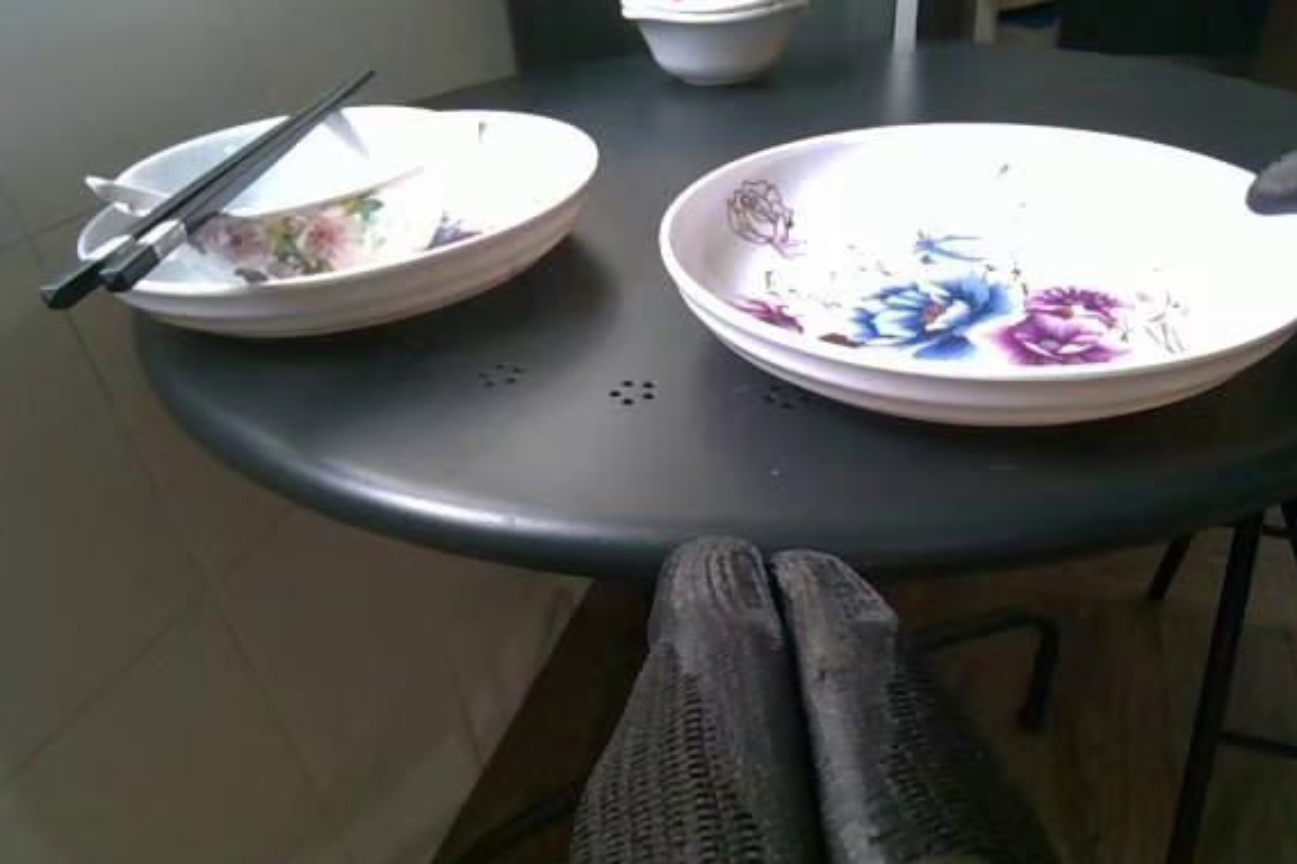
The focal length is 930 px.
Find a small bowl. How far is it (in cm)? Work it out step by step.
Pixel: (714, 33)
Edge pixels: (643, 36), (793, 23)
Apparent size = sqrt((793 - 643)^2 + (36 - 23)^2) = 151 px
Real size ≈ 11.2 cm
Depth = focal length * real size / apparent size = 930 * 11.2 / 151 = 69.0 cm
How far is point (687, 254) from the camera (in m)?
0.322
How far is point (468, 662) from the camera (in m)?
0.942
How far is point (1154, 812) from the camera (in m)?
0.907
